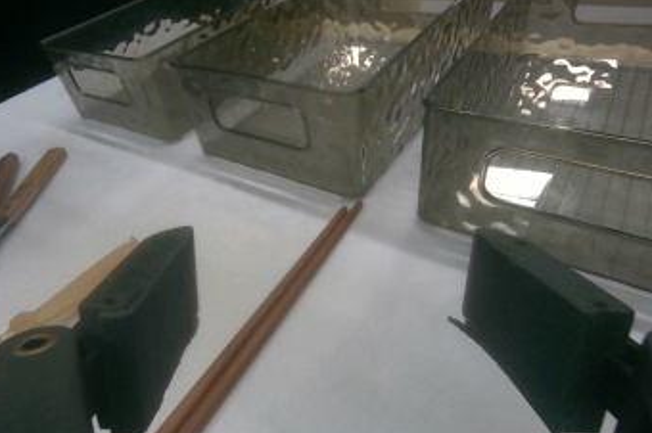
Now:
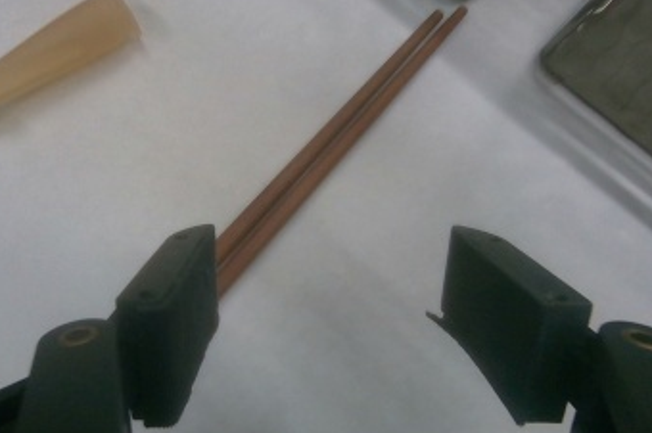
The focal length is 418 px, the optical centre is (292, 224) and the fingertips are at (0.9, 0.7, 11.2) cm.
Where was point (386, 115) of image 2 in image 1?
[320, 272]
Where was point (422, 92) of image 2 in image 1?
[343, 253]
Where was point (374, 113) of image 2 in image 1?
[311, 273]
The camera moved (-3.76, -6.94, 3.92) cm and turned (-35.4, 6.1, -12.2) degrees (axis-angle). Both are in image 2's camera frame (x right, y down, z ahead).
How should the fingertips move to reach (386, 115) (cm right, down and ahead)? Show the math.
Match in image 1: (320, 272)
Lens distortion: small
Without the rotation = (320, 272) rotated by (35.4, -6.1, 12.2) degrees = (294, -4)
Parallax in y = -4 - 115 = -119 px
Pixels from centre = -4 - 224 = -228 px
Depth = (focal length × move down - pixels from centre × move ahead) / parallax = (418 × (-6.94) - (-228) × 3.92) / (-119) = (-2900.92 - (-893.76)) / (-119) = -2007.16 / (-119) = 16.9 cm
Right of the camera = (x - centre x) × depth / focal length = (386 - 292) × 16.9 / 418 = 3.8 cm
Down from the camera = (y - centre y) × depth / focal length = (115 - 224) × 16.9 / 418 = -4.4 cm
From the fingertips = (right, down, depth) - fingertips = (3.8, -4.4, 16.9) - (0.9, 0.7, 11.2) = (2.9, -5.1, 5.7) cm
Would closing now pinch that exact spot? no
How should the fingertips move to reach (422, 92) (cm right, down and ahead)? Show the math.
Match in image 1: (343, 253)
Lens distortion: small
Without the rotation = (343, 253) rotated by (35.4, -6.1, 12.2) degrees = (324, -21)
Parallax in y = -21 - 92 = -113 px
Pixels from centre = -21 - 224 = -245 px
Depth = (focal length × move down - pixels from centre × move ahead) / parallax = (418 × (-6.94) - (-245) × 3.92) / (-113) = (-2900.92 - (-960.4)) / (-113) = -1940.52 / (-113) = 17.2 cm
Right of the camera = (x - centre x) × depth / focal length = (422 - 292) × 17.2 / 418 = 5.3 cm
Down from the camera = (y - centre y) × depth / focal length = (92 - 224) × 17.2 / 418 = -5.4 cm
From the fingertips = (right, down, depth) - fingertips = (5.3, -5.4, 17.2) - (0.9, 0.7, 11.2) = (4.4, -6.1, 6.0) cm
Would closing now pinch that exact spot? no
